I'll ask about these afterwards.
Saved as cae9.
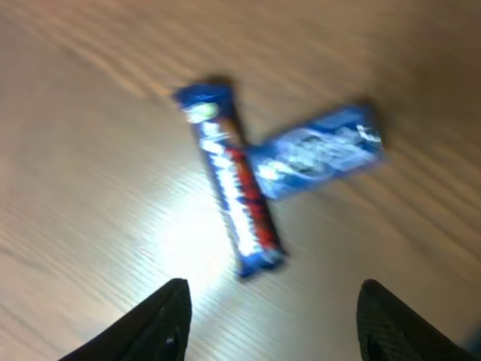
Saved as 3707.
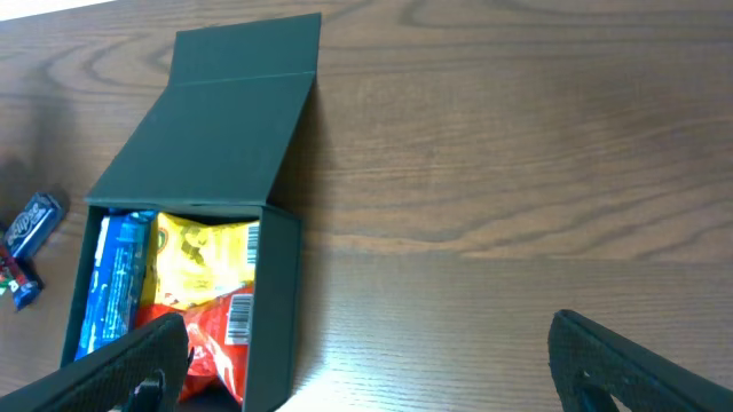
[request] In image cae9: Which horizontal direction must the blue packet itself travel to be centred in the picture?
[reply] left
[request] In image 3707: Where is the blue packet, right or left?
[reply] left
